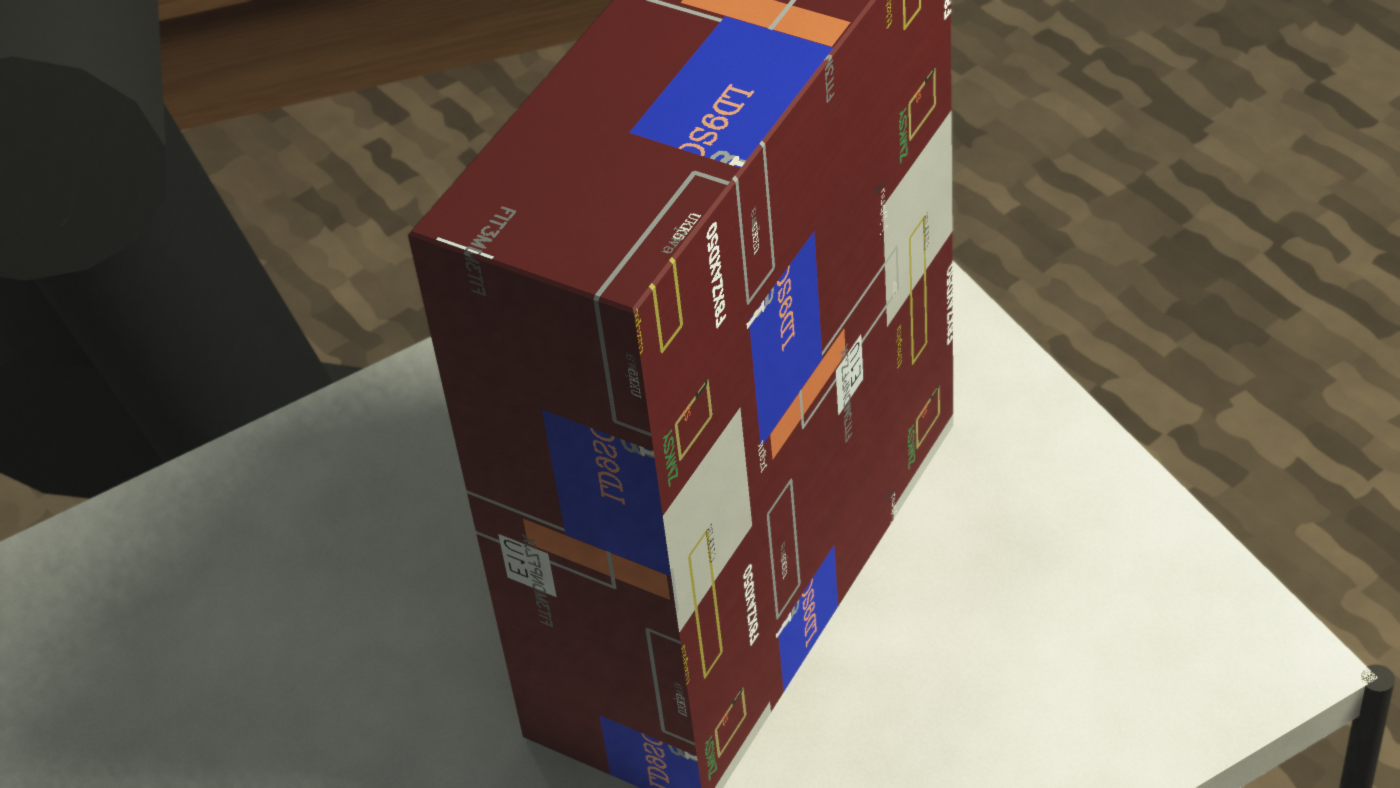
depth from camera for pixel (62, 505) About 212.3 cm.
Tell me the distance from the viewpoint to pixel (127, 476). About 114.1 cm.
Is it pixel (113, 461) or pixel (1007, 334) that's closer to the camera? Pixel (1007, 334).
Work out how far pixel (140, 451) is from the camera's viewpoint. About 113.1 cm.
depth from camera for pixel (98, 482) About 114.0 cm.
